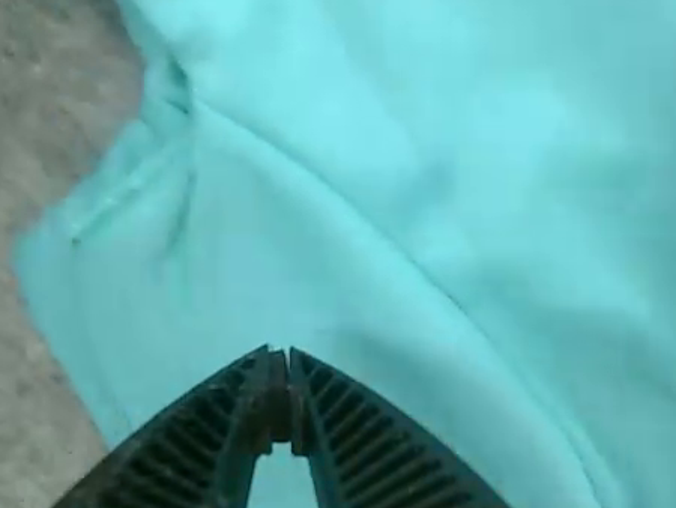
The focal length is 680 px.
**Question:** distance camera the shirt at 458,119
**Answer:** Roughly 135mm.

**Question:** Is the camera closer to the spot at 134,332 than to the spot at 116,477? Answer yes or no.
**Answer:** No.

**Question:** what's the real distance the spot at 377,277 to the shirt at 458,119
**Answer:** Roughly 35mm.

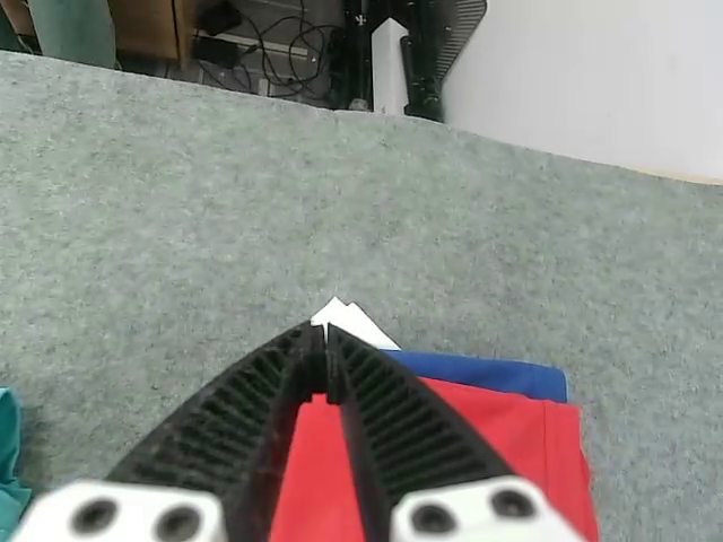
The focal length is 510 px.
**Question:** distance camera the white shirt at 353,320
**Answer:** Roughly 335mm.

**Question:** Is the camera closer to the spot at 603,108 than to the spot at 172,211? Answer yes or no.
**Answer:** No.

**Question:** what's the real distance the white shirt at 353,320 to the spot at 380,106
**Answer:** Roughly 906mm.

